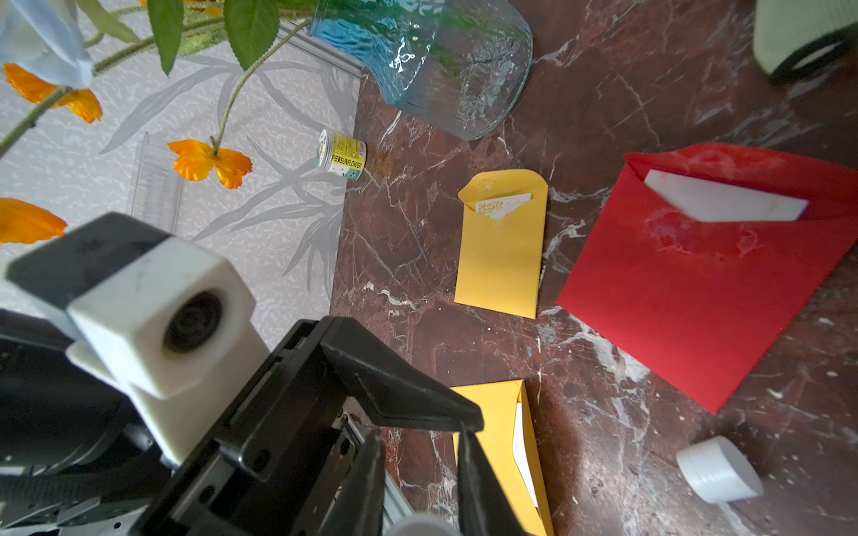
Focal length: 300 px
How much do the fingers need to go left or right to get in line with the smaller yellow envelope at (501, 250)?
8.0 centimetres right
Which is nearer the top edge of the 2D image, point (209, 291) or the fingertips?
point (209, 291)
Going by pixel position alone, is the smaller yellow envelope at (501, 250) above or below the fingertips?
above
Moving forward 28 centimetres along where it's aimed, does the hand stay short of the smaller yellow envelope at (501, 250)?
nope
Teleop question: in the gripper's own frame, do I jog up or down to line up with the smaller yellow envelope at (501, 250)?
down
